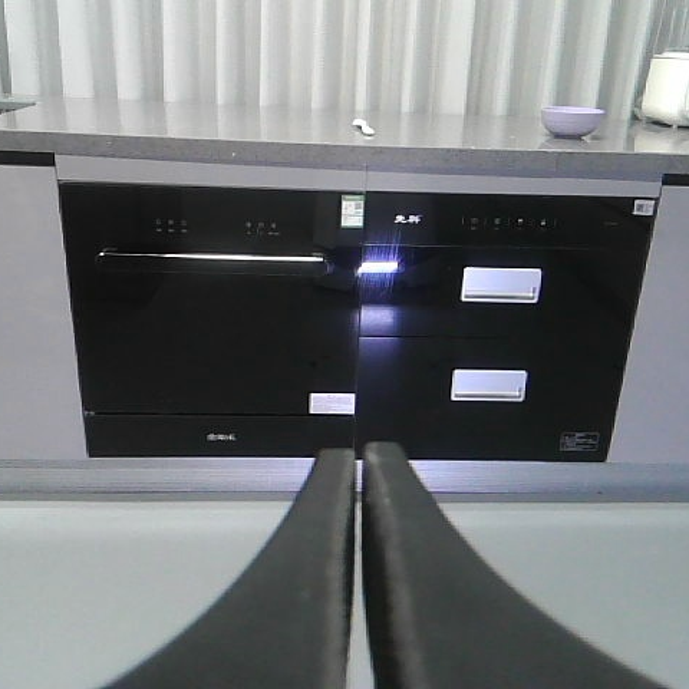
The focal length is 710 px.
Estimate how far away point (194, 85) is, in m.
1.931
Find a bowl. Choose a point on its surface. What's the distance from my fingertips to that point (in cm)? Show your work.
Where the fingertips would meet: at (355, 490), depth ≈ 12.0 cm
Bowl: at (566, 121), depth ≈ 148.3 cm
Ahead = object depth − fingertip depth = 148.3 − 12.0 = 136.3 cm
Right of the fingertips ≈ 44.1 cm
Down from the fingertips ≈ -43.0 cm
Straight-line distance = √(ahead² + right² + down²) = √(136.3² + 44.1² + (-43.0)²) = 149.6 cm
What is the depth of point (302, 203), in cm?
138.2
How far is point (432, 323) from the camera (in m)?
1.495
